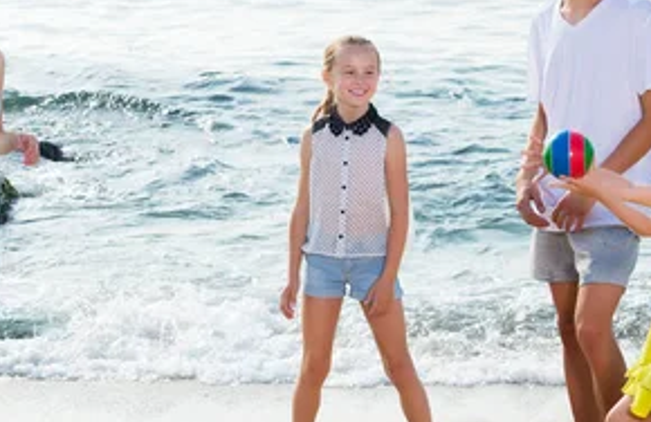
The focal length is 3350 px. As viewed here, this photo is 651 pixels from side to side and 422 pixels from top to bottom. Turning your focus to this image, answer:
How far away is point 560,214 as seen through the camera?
35.5 feet

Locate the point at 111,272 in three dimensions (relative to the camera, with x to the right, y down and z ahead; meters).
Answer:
(-1.27, 0.37, 19.91)

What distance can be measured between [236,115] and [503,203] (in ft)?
18.3

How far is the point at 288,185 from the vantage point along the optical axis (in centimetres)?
2402

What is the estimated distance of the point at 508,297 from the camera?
1858 cm

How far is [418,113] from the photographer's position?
1073 inches

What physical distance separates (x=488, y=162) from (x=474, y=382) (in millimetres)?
8761

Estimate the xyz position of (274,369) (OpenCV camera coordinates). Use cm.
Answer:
(-24, 76, 1611)

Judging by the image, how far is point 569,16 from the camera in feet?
36.5

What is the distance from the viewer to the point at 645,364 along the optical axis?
981 centimetres

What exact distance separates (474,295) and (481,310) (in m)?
0.68

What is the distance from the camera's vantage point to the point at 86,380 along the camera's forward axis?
16.0 meters

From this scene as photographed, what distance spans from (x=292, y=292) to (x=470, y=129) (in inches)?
568

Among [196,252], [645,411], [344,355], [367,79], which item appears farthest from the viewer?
[196,252]

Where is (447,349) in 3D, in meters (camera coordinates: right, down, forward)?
(0.62, 0.70, 16.97)

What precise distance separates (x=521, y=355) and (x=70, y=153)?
32.4 ft

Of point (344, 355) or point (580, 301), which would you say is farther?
point (344, 355)

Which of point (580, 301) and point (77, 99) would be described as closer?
point (580, 301)

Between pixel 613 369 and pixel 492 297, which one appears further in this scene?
pixel 492 297

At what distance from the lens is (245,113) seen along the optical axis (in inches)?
1094

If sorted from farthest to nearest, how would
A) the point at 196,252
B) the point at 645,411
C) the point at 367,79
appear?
the point at 196,252, the point at 367,79, the point at 645,411

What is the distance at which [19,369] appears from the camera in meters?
16.2

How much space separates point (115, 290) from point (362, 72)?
24.5ft
